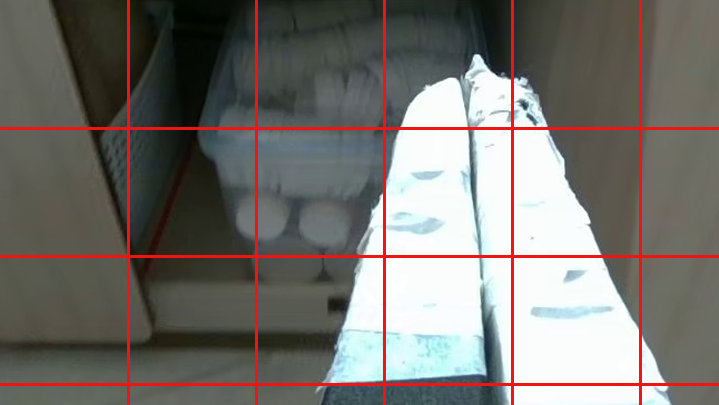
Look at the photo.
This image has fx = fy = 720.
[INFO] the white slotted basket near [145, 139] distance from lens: 86.1 cm.
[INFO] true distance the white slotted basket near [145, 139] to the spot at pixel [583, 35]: 54.9 cm.
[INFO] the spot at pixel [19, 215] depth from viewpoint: 71.1 cm.
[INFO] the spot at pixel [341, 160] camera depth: 71.6 cm.
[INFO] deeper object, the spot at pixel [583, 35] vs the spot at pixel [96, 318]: The spot at pixel [96, 318].
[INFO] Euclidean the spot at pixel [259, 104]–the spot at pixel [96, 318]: 30.0 cm.
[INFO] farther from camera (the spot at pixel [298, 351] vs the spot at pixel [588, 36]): The spot at pixel [298, 351].
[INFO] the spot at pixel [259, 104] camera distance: 77.5 cm.
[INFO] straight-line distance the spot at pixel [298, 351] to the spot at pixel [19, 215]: 35.3 cm.
